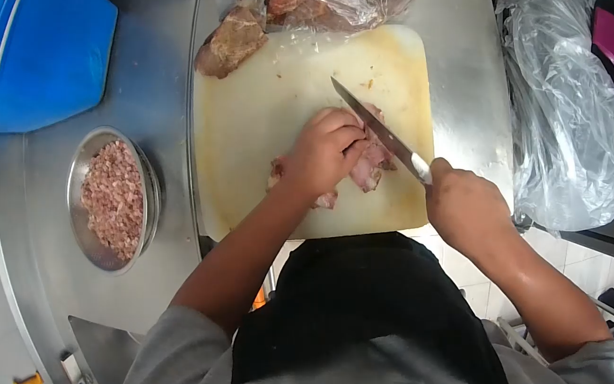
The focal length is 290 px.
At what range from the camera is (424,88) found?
0.414 metres

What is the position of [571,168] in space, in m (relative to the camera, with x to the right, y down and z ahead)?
(0.467, -0.040, 0.358)

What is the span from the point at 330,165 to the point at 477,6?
0.454 metres

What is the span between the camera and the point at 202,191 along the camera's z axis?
468 mm

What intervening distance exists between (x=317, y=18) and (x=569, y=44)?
0.443 metres

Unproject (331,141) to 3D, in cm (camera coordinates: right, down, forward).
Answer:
(2.9, -6.2, 35.6)

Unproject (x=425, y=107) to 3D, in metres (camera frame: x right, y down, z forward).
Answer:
(0.184, -0.134, 0.419)

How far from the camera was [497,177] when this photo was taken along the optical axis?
1.465 ft

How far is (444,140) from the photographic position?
45.1 centimetres

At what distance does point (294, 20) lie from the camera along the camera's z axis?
1.242 ft

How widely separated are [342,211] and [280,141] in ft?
0.477

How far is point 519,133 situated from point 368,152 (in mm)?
303

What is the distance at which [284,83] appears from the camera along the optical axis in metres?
0.444

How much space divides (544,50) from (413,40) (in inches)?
9.61

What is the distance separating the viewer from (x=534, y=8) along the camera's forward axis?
325mm

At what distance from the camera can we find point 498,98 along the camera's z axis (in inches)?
17.10

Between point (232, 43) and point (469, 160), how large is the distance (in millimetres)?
437

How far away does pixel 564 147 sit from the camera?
0.351 metres
